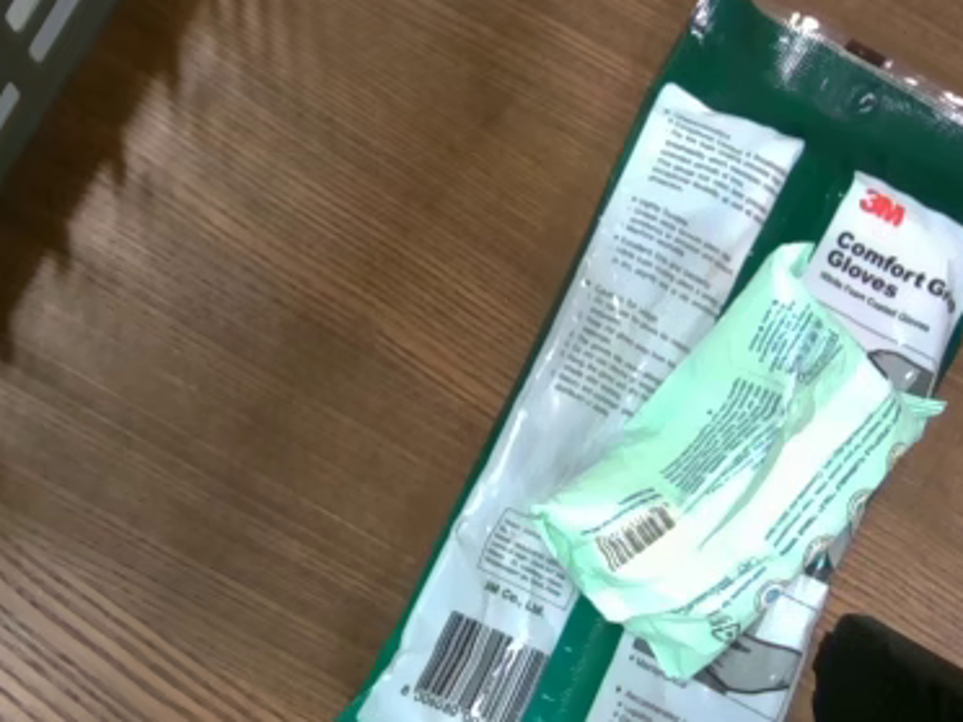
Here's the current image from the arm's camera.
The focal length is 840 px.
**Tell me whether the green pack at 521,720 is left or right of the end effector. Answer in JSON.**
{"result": "right"}

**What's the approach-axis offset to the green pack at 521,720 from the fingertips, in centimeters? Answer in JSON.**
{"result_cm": 12.3}

